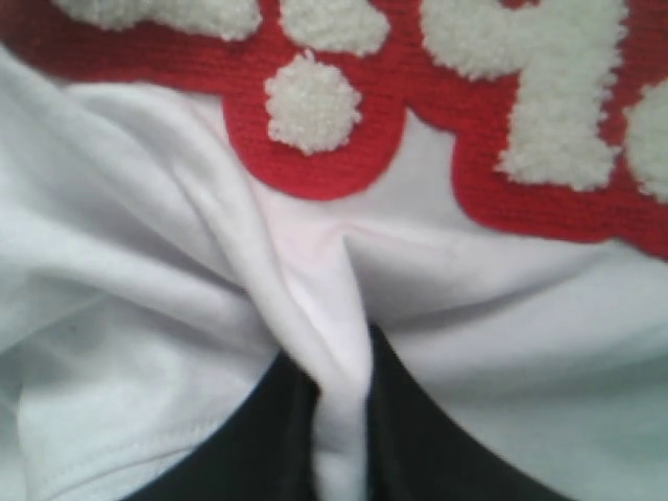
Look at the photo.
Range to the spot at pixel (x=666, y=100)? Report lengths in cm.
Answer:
around 10.0 centimetres
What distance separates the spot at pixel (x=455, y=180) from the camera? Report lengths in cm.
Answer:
around 10.6 centimetres
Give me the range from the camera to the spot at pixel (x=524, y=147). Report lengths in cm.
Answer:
around 10.3 centimetres
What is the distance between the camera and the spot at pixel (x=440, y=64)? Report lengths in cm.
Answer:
around 10.1 centimetres
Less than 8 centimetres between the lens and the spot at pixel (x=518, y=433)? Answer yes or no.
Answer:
no
